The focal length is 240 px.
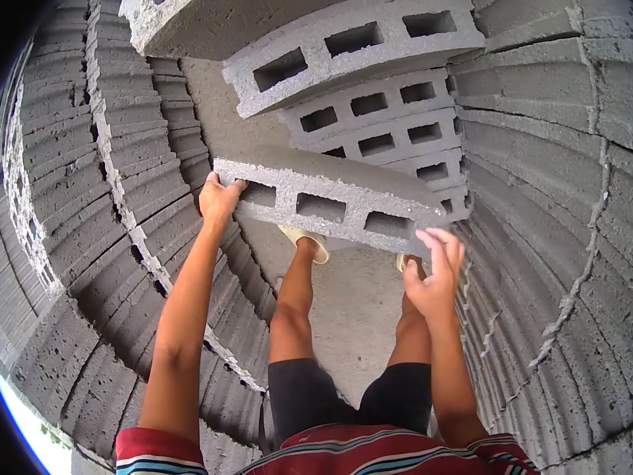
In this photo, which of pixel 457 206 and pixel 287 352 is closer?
pixel 287 352

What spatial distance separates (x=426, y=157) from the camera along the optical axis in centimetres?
50.1

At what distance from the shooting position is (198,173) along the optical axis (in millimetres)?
667

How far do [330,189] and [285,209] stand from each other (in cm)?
8.5

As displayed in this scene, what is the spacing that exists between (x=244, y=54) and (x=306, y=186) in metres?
0.239

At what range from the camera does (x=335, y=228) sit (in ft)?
1.310

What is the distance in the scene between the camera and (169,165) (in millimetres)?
506

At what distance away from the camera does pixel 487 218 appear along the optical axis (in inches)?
18.19

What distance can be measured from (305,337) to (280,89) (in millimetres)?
492

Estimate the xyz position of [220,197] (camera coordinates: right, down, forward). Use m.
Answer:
(-0.152, -0.062, 0.359)

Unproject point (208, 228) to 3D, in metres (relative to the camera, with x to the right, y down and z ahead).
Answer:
(-0.161, -0.014, 0.336)

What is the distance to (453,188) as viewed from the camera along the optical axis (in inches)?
20.95

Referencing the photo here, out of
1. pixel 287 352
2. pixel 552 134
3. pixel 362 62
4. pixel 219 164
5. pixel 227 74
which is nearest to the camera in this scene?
pixel 552 134

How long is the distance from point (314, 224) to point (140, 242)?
0.366 meters

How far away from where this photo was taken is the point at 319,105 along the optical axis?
1.605ft

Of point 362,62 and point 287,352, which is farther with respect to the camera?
point 287,352

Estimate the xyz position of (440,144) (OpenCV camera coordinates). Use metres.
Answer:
(0.283, -0.222, 0.484)

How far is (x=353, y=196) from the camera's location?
0.365 m

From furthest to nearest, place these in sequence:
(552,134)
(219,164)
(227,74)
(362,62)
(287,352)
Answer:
(287,352)
(219,164)
(227,74)
(362,62)
(552,134)

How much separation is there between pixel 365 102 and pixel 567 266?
0.646 metres

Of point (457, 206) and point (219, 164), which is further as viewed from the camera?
point (457, 206)

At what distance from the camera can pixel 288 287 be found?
0.636m

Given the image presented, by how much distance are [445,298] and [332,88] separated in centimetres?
47.5
